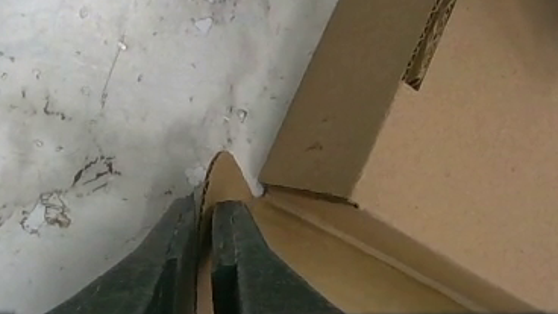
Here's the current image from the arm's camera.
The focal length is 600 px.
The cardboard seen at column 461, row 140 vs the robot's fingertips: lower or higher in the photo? The cardboard seen at column 461, row 140 is higher in the photo.
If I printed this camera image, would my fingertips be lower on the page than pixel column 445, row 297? No.
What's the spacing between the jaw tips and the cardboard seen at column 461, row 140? My estimate: 65mm.
